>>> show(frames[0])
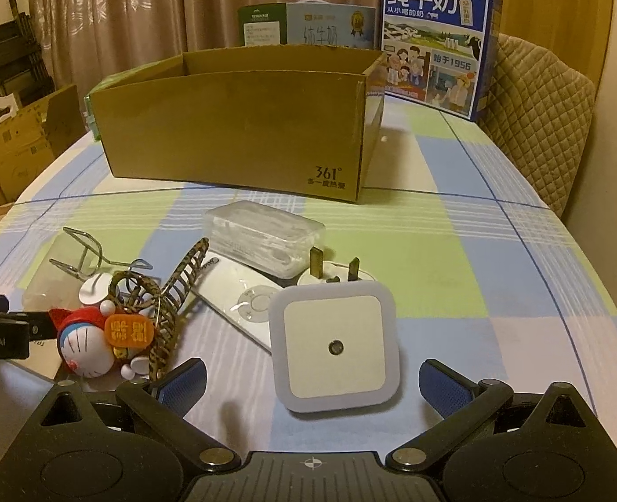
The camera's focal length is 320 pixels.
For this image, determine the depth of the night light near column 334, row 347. 15.8 centimetres
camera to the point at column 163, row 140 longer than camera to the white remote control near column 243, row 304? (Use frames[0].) yep
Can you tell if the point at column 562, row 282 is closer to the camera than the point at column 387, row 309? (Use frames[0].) nope
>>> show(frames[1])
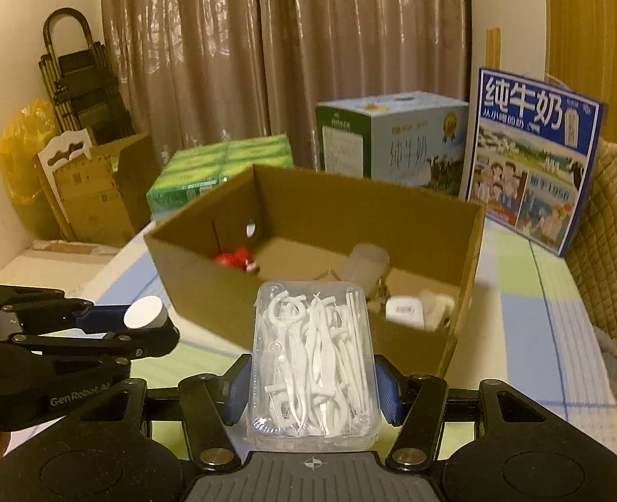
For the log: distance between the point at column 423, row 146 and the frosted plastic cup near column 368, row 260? 22.1 centimetres
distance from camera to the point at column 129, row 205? 111.6 centimetres
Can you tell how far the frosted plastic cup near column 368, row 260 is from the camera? 44.0 centimetres
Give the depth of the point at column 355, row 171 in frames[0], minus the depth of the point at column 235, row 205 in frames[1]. -16.8 centimetres
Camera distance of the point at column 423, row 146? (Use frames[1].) 49.8 centimetres
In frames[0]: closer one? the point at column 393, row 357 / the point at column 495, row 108 the point at column 393, row 357
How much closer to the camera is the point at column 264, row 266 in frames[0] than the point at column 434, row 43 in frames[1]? 89.1 centimetres
